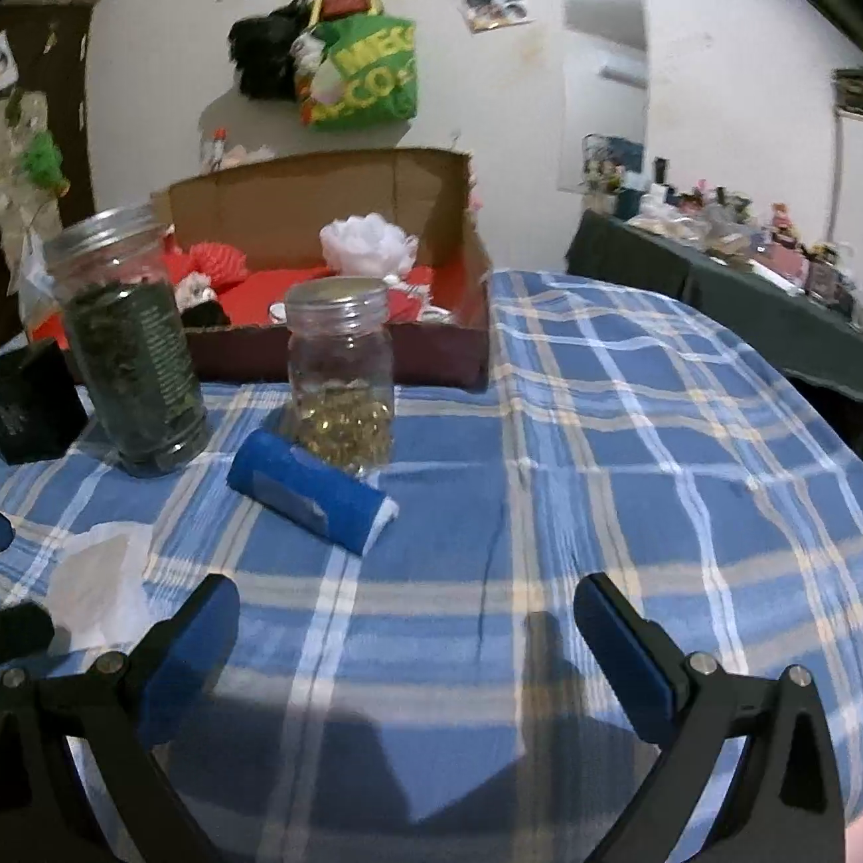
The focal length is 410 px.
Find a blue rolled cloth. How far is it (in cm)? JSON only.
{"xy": [310, 491], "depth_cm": 15.3}
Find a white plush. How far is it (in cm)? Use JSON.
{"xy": [367, 241], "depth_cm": 32.3}
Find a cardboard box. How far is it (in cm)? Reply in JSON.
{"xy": [287, 210], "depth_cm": 38.1}
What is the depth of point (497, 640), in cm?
11.9
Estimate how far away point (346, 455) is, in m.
0.172
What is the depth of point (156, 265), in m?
0.135
